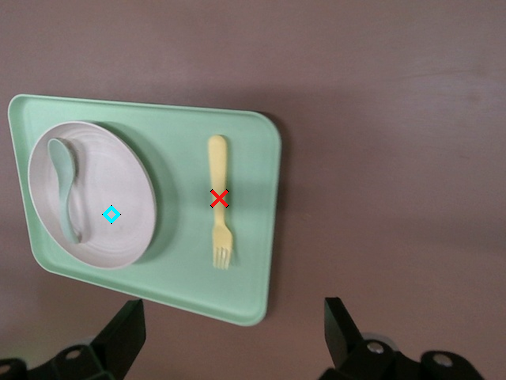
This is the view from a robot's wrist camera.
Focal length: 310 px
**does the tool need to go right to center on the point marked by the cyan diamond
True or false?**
False.

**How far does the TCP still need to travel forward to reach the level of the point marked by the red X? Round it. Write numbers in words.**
Twenty centimetres.

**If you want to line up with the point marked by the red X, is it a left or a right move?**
Left.

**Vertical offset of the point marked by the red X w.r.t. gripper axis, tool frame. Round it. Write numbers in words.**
Up: three centimetres.

